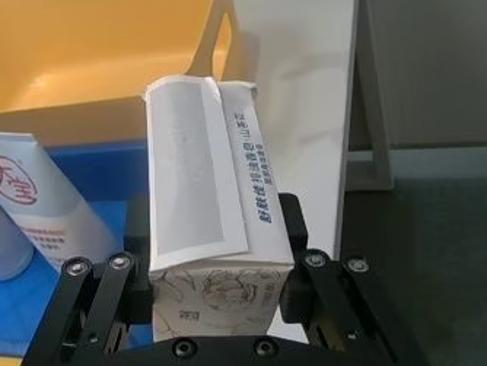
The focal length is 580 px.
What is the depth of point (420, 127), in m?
1.145
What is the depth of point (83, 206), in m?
0.380
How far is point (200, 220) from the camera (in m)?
0.146
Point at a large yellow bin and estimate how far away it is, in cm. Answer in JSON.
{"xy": [69, 47], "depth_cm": 60.3}
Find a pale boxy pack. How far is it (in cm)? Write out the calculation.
Position in the image: (222, 251)
Edge pixels: (151, 208), (279, 205)
Apparent size = √((279 − 151)² + (208 − 205)²) = 128 px
Actual size ≈ 3.4 cm
Depth = focal length × actual size / apparent size = 580 × 3.4 / 128 = 15.4 cm
